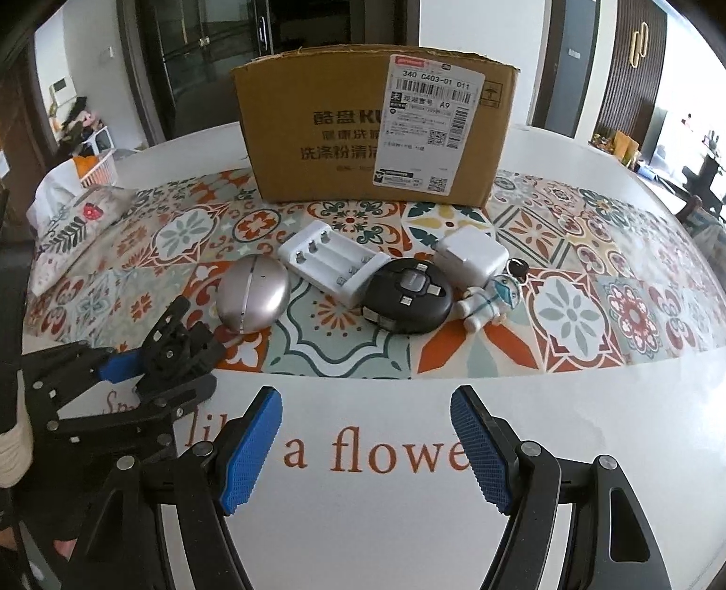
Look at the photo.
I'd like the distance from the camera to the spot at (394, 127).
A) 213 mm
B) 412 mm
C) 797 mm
A
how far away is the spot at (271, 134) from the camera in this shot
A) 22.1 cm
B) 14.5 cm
A
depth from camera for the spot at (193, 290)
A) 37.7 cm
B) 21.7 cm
B
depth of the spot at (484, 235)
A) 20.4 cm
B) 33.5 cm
A
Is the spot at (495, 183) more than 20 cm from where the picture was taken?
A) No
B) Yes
B
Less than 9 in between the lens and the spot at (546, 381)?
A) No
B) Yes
B
